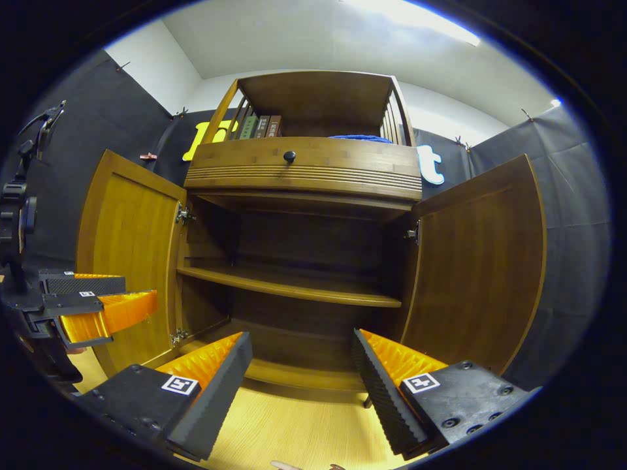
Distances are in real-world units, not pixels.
Prompt: Checking: how far is the point at (x=237, y=224) from the point at (x=472, y=267)?
Response: 85.4 centimetres

Prompt: Checking: how far is the point at (x=466, y=271) from the point at (x=371, y=106)?
Response: 95.8 centimetres

Prompt: Checking: how far is the point at (x=401, y=335) from the point at (x=330, y=251)?
Response: 54.1 centimetres

Prompt: Is the point at (x=466, y=271) farther from the camera than the point at (x=401, y=335)? True or false?
Response: False

Prompt: Depth to the point at (x=237, y=224), please.
Response: 87.3 centimetres

Prompt: How far away from the viewer does the point at (x=472, y=267) sit?
Response: 22.9 centimetres

